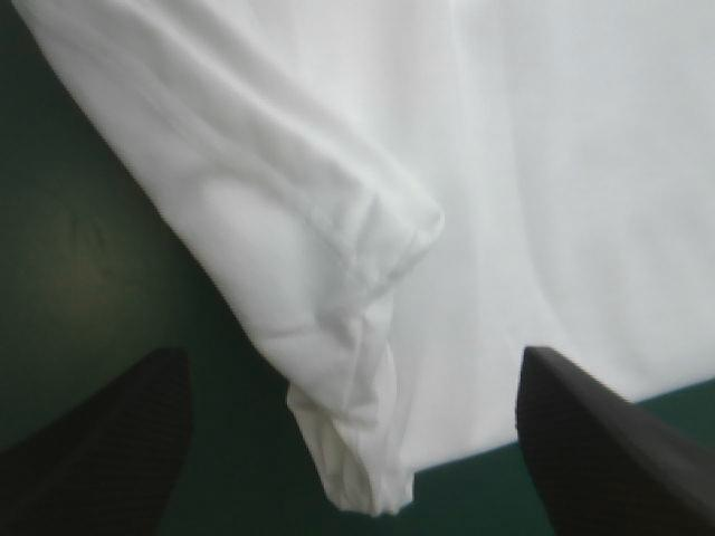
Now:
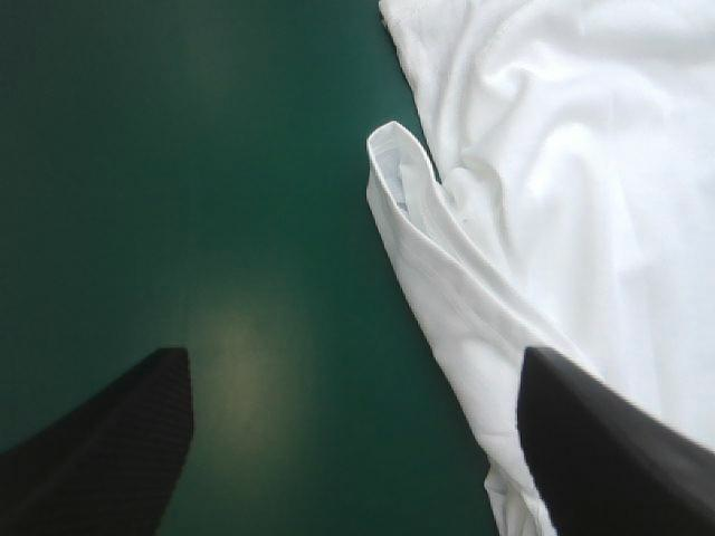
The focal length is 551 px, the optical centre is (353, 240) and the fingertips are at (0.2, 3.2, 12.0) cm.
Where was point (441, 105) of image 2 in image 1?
out of view
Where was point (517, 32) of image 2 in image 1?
out of view
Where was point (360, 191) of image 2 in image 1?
out of view
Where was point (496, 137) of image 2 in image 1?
out of view
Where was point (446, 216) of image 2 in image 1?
out of view
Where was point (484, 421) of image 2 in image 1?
[263, 317]
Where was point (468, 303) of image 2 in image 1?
[190, 104]
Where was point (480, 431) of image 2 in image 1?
[260, 333]
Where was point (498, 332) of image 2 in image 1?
[259, 156]
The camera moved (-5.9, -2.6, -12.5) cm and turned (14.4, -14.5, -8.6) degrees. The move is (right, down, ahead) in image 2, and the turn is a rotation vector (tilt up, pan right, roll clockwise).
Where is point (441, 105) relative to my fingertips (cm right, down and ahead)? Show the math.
Same point in image 1: out of view, so can't triangulate
Depth ≈ 31.5 cm
Right of the camera = (x - centre x) * depth / focal length = (441 - 353) * 31.5 / 551 = 5.0 cm
Down from the camera = (y - centre y) * depth / focal length = (105 - 240) * 31.5 / 551 = -7.7 cm
From the fingertips = (right, down, depth) - fingertips = (5.0, -7.7, 31.5) - (0.2, 3.2, 12.0) = (4.8, -10.9, 19.5) cm
Is that point where the fingertips would close? no
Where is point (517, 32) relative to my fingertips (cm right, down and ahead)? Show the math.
Same point in image 1: out of view, so can't triangulate
Depth ≈ 30.1 cm
Right of the camera = (x - centre x) * depth / focal length = (517 - 353) * 30.1 / 551 = 9.0 cm
Down from the camera = (y - centre y) * depth / focal length = (32 - 240) * 30.1 / 551 = -11.4 cm
From the fingertips = (right, down, depth) - fingertips = (9.0, -11.4, 30.1) - (0.2, 3.2, 12.0) = (8.8, -14.6, 18.1) cm
Is that point where the fingertips would close? no
